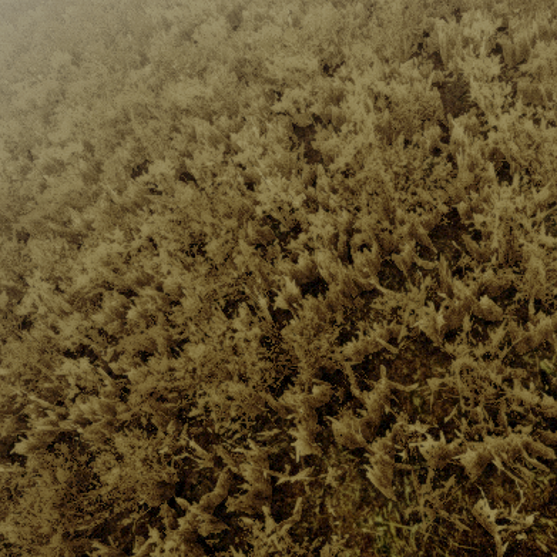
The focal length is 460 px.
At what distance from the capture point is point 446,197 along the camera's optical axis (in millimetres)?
3513

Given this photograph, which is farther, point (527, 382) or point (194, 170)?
point (194, 170)

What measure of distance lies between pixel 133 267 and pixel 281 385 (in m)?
2.02

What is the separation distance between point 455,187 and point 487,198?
0.84ft

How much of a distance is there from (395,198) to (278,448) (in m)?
2.07

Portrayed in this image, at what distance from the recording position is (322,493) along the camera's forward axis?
121 inches

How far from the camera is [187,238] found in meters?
4.41

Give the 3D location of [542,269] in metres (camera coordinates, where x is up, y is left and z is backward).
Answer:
(0.06, -1.65, -2.84)

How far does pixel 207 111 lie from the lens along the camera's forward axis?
5613 millimetres

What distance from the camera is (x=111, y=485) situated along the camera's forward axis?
298 centimetres

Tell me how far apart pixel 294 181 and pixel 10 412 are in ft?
11.3

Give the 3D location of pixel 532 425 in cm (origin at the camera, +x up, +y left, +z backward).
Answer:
(-79, -138, -251)

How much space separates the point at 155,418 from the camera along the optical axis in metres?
3.66

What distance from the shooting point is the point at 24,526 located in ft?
11.3

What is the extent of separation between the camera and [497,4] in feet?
14.6

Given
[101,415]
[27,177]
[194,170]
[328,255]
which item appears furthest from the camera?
[27,177]

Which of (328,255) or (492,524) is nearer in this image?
(492,524)

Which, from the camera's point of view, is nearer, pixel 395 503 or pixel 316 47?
pixel 395 503

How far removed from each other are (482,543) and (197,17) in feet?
24.2

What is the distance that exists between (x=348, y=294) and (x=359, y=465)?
124cm

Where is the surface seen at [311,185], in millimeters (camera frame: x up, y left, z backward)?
(928, -328, -4479)

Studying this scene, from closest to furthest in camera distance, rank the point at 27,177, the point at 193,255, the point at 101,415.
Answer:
the point at 101,415
the point at 193,255
the point at 27,177

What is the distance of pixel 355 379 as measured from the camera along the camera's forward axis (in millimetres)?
3230
